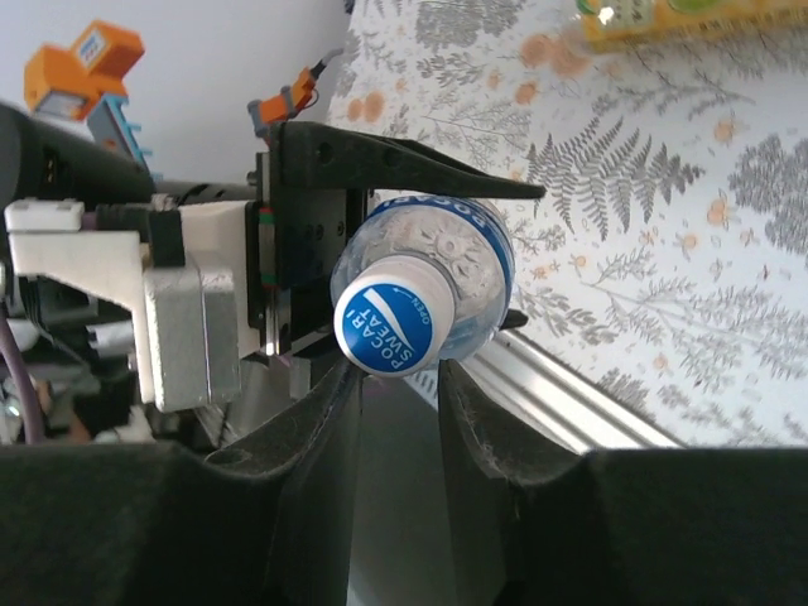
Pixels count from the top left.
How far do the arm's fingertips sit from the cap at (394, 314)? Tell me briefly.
Looks like 25mm.

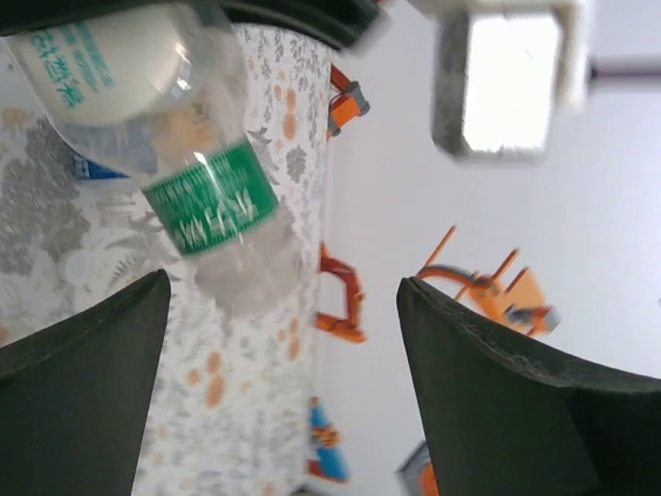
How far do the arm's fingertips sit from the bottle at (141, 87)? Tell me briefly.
Looks like 72mm.

